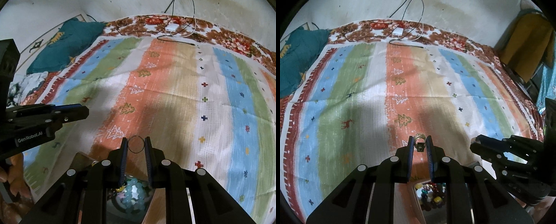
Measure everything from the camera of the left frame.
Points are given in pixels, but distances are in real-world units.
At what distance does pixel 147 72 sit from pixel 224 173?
1.131ft

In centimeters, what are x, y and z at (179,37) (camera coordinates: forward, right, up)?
(51.4, 23.3, 42.1)

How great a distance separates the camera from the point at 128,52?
1.507 feet

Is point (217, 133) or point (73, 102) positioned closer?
point (217, 133)

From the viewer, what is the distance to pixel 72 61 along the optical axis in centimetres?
50.0

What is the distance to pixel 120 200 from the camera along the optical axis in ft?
0.540

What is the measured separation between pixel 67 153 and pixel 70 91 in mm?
234

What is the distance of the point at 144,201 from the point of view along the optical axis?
0.499ft

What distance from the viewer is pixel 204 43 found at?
0.460 m

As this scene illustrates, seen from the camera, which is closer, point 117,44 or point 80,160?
point 80,160

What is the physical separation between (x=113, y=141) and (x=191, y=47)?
0.513 metres

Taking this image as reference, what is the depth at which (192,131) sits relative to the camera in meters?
0.227

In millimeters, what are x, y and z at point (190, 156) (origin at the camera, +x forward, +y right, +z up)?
(196, 103, -86)

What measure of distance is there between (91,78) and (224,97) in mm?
441

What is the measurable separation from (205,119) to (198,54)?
327 millimetres

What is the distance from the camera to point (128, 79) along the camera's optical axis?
1.117 feet

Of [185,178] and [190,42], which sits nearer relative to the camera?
[185,178]

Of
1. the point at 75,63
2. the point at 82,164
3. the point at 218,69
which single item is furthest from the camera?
the point at 75,63

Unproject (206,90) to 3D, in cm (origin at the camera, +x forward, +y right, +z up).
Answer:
(28.2, 19.6, 6.4)

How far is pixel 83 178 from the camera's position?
0.207 feet

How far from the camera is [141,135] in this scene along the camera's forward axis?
0.241 metres

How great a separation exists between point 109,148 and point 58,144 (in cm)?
14.8

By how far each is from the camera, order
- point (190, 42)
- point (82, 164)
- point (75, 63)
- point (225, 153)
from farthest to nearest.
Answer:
point (75, 63), point (190, 42), point (225, 153), point (82, 164)
